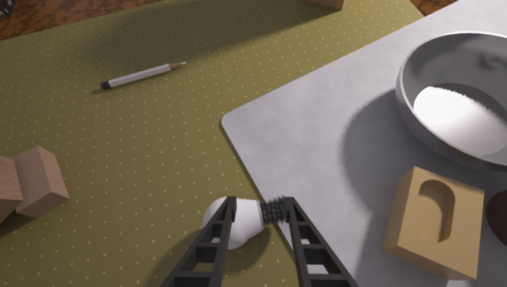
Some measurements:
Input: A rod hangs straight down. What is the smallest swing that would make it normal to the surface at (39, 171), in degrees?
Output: 0
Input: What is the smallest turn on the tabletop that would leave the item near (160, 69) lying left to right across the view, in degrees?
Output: 17
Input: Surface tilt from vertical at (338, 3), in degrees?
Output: 0
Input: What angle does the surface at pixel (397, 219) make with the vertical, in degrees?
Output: 0
